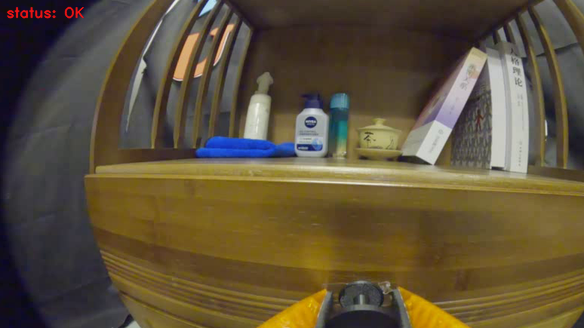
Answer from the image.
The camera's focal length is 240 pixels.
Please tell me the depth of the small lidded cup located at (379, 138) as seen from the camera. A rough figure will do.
About 43 centimeters.
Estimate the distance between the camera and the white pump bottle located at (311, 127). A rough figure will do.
About 47 centimeters.
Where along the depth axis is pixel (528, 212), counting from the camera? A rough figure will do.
About 9 centimeters.
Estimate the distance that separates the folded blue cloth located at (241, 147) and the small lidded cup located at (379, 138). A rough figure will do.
About 25 centimeters.
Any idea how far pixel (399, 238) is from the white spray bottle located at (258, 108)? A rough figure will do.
About 46 centimeters.
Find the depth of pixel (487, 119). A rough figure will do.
About 28 centimeters.
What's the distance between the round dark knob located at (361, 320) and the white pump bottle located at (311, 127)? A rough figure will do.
About 42 centimeters.
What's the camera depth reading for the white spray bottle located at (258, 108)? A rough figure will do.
About 52 centimeters.
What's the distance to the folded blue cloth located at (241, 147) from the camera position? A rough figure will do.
About 41 centimeters.
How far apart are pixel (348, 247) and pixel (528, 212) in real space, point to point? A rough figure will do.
About 12 centimeters.
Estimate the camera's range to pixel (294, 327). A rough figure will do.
About 9 centimeters.
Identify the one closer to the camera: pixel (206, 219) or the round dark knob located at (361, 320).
The round dark knob located at (361, 320).
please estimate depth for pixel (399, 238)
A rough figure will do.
About 12 centimeters.
